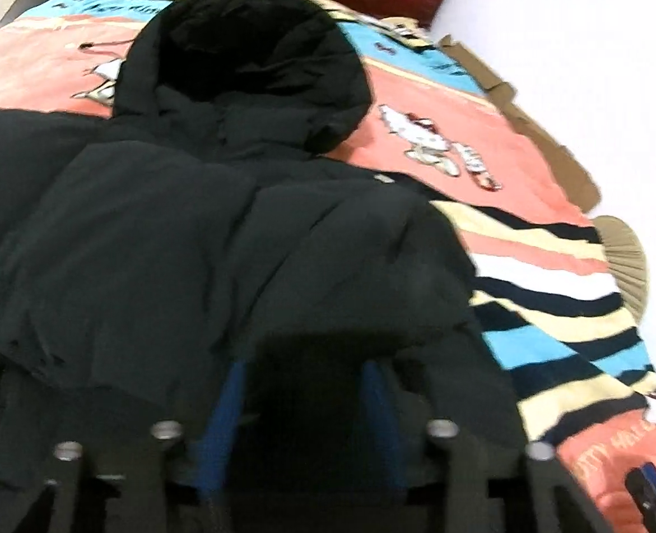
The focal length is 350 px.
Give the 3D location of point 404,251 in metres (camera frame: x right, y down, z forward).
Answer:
(0.061, -0.012, 0.271)

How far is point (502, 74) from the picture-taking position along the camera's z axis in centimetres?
94.0

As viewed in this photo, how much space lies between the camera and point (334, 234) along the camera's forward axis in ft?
0.795

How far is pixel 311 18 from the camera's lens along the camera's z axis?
1.165 feet

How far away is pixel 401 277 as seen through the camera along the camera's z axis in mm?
251

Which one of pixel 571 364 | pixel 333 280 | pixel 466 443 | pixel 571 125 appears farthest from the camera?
pixel 571 125

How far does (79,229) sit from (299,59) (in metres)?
0.361

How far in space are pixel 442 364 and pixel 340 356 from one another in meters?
0.103

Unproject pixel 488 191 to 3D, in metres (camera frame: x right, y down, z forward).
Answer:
(0.302, -0.140, 0.581)

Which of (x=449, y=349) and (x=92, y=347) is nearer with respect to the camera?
(x=92, y=347)

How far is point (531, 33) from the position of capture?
77.8 cm

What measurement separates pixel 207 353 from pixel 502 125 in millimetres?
973

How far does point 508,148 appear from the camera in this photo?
0.743m

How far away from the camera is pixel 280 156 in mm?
341

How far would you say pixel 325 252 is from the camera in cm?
23.1

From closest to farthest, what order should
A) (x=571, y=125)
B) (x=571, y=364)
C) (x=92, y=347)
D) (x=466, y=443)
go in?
(x=466, y=443), (x=92, y=347), (x=571, y=364), (x=571, y=125)

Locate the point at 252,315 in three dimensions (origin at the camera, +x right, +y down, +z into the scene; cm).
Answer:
(-4.4, 2.9, 19.4)

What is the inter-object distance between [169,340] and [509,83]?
1211mm

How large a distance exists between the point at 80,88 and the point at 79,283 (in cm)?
37.1

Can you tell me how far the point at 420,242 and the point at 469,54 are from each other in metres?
1.216

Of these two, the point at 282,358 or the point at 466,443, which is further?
the point at 282,358

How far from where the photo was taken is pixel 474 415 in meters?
0.224

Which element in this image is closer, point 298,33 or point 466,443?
point 466,443
